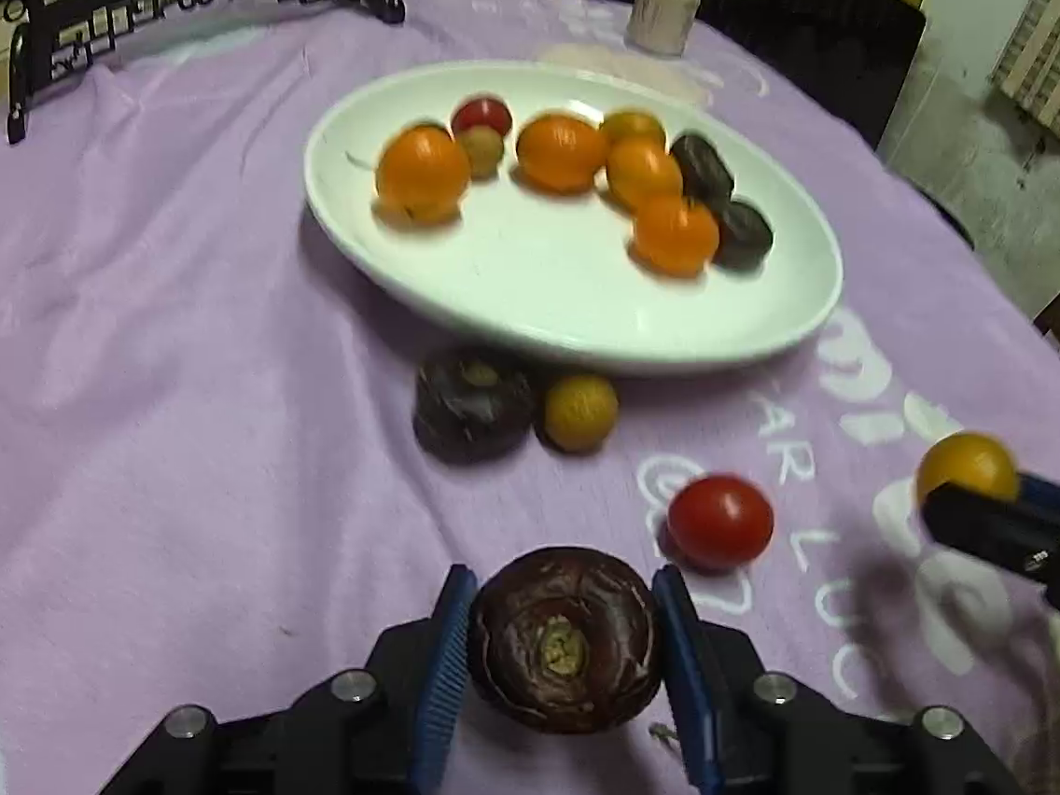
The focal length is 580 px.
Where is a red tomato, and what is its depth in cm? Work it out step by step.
Position in the image: (719, 520)
Edges: (680, 549), (763, 494)
Span in the image = sqrt((763 - 680)^2 + (549 - 494)^2) = 100 px
Real span: about 3.0 cm
Depth = focal length * real span / span in the image = 580 * 3.0 / 100 = 17.4 cm
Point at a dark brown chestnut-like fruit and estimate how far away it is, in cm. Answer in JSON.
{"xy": [564, 647], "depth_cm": 10.4}
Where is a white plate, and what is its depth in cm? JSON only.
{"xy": [533, 271], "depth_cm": 23.1}
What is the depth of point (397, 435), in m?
0.18
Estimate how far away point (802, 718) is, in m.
0.07
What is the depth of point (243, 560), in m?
0.14
